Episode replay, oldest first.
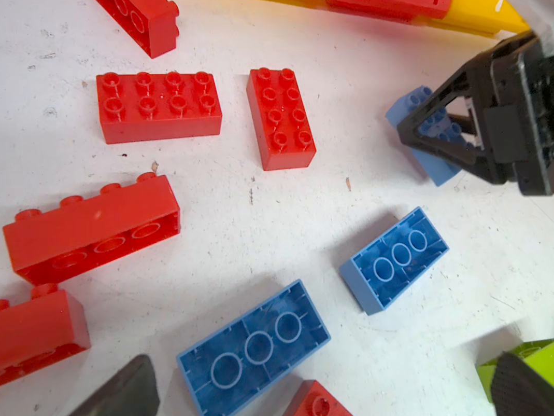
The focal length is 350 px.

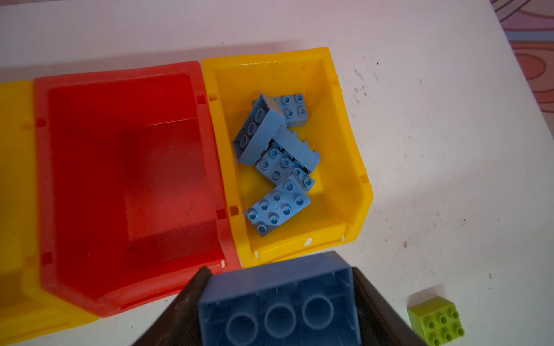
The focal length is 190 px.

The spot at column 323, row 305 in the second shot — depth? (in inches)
3.0 in
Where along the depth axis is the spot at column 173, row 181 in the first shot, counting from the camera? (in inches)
8.4 in
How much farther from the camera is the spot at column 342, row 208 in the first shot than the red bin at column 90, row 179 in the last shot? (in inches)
2.6 in
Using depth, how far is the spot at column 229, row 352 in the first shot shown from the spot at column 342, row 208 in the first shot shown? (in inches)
4.4 in
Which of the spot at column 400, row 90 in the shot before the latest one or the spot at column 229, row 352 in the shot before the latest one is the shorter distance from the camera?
The spot at column 229, row 352 in the shot before the latest one
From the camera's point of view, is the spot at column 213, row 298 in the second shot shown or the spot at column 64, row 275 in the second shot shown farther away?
The spot at column 64, row 275 in the second shot shown
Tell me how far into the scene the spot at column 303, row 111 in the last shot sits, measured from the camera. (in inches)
9.1 in
